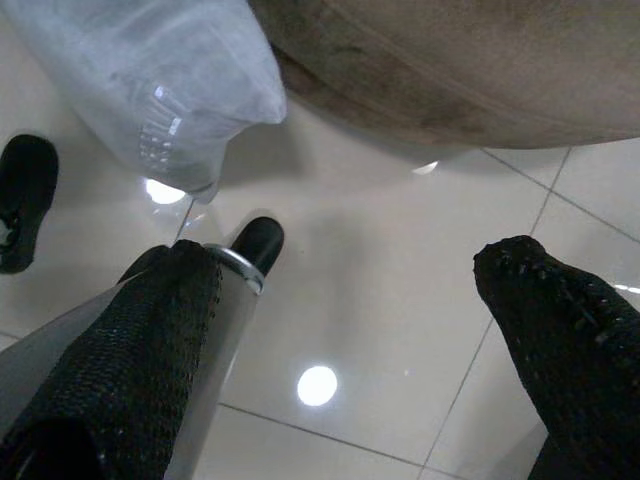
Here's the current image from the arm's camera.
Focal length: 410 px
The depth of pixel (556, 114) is 15 inches.
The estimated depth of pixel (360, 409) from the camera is 29 inches.
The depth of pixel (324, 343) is 28 inches.
